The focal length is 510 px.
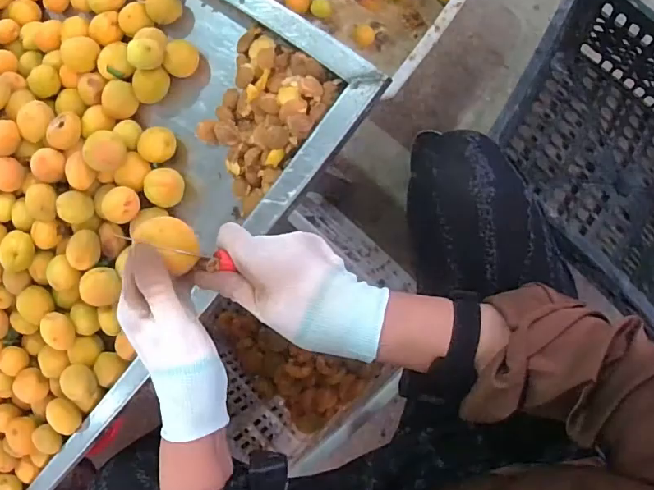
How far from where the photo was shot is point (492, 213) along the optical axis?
38.2cm

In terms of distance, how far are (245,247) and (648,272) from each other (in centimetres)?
72.3

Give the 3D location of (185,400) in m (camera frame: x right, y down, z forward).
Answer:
(-0.092, 0.107, 0.323)

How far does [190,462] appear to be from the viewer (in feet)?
1.091

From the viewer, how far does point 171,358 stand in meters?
0.326

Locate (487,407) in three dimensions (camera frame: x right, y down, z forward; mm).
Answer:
(120, 111, 334)

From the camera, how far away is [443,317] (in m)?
0.370

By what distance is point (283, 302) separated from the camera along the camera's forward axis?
0.354 m

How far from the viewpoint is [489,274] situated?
0.392 meters

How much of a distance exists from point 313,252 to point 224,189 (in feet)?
0.643

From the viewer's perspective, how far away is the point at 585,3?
1.859 ft

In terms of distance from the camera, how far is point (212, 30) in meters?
0.530

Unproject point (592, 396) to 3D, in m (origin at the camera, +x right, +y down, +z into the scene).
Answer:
(0.207, 0.108, 0.331)

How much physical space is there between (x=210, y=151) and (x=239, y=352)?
493 millimetres

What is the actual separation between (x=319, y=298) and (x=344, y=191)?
21.82 inches

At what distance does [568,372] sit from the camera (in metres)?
0.331

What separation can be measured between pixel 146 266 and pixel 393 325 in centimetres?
18.2
